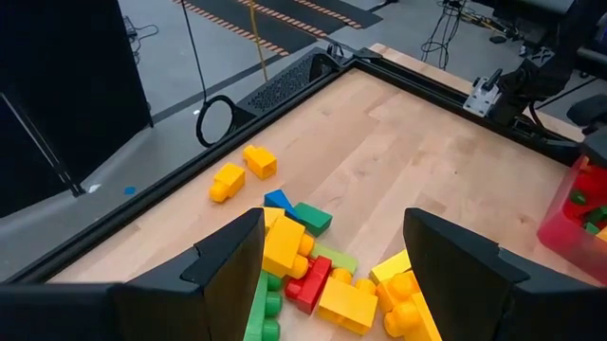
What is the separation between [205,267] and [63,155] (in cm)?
155.1

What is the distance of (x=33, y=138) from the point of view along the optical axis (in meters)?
1.12

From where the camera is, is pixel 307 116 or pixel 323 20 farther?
pixel 323 20

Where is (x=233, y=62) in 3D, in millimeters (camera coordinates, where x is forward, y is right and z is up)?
(2281, -537, 833)

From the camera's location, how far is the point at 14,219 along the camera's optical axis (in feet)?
4.13

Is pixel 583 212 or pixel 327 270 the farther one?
pixel 583 212

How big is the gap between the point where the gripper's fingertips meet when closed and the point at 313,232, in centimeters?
33.8

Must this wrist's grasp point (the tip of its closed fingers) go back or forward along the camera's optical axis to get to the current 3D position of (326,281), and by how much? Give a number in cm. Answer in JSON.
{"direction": "forward", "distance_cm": 27.1}

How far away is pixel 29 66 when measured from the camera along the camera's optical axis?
3.401 feet

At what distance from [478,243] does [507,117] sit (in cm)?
70.3

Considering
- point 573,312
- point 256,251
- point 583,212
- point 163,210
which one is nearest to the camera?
point 573,312

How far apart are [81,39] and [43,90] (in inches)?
9.53

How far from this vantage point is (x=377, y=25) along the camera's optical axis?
3070 millimetres

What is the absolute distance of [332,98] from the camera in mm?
679

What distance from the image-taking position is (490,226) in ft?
1.62

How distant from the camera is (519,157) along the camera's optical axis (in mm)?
622

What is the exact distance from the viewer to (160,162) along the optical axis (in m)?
1.56

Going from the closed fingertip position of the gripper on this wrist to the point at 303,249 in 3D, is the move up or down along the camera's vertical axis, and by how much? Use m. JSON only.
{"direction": "down", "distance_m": 0.075}

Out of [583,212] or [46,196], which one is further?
[46,196]

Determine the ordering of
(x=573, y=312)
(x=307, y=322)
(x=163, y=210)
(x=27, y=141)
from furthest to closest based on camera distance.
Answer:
(x=27, y=141)
(x=163, y=210)
(x=307, y=322)
(x=573, y=312)

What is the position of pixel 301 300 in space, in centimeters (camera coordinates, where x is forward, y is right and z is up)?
(35.6, -0.6, -14.7)

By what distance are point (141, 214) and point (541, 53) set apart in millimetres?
741

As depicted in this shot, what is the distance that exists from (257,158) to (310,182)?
0.312 ft

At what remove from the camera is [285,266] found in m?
0.35

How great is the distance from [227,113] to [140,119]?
0.46 metres

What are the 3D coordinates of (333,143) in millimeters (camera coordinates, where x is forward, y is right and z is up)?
(581, 52, 57)

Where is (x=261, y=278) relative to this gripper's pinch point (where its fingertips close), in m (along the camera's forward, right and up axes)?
(0.251, -0.063, -0.105)
